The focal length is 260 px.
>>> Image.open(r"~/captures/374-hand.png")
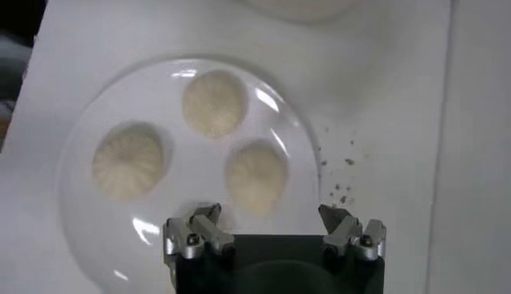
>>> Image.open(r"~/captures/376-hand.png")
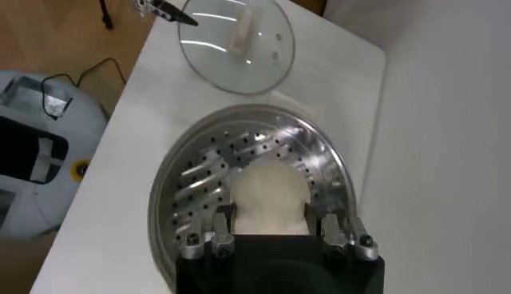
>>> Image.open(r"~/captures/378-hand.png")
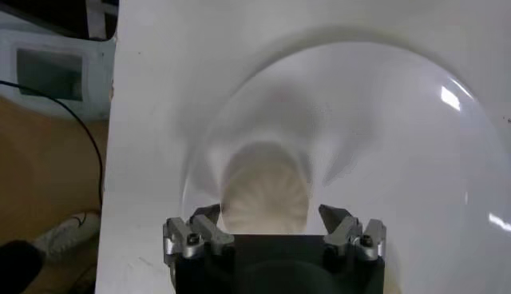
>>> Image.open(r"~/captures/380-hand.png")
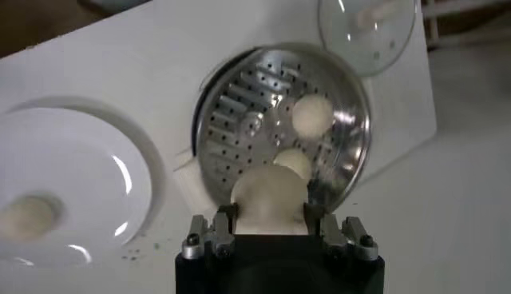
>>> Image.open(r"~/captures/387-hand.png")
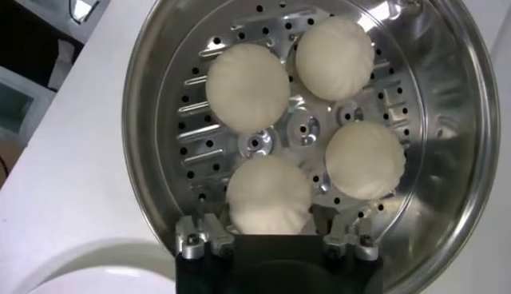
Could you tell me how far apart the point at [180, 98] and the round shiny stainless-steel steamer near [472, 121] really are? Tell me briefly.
I get 26.0 cm.
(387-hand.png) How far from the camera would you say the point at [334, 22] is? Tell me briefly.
About 22.7 cm.
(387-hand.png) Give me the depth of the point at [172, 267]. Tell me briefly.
The camera is 37.6 cm from the point at [172, 267].
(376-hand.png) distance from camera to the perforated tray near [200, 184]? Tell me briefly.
Depth: 40.3 cm.
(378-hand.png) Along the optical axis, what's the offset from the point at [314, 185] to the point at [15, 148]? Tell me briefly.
by 68.9 cm
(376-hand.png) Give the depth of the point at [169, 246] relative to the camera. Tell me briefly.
36.5 cm, roughly.
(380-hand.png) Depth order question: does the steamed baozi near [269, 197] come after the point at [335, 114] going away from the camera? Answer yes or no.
no
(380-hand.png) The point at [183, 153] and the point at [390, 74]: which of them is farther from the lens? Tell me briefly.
My answer is the point at [390, 74].
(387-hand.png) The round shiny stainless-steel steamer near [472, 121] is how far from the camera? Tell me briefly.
Approximately 22.7 cm.
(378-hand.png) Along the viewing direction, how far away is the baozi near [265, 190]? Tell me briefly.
I'd estimate 23.6 cm.
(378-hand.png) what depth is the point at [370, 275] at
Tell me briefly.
About 13.7 cm from the camera.
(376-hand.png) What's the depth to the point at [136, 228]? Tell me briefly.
Estimated at 49.9 cm.
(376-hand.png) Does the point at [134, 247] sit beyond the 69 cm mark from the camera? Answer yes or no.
no
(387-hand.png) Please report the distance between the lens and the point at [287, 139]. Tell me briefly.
It's about 25.8 cm away.
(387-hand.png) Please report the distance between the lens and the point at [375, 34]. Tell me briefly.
The depth is 27.0 cm.
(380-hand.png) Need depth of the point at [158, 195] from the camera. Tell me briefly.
56.8 cm, roughly.
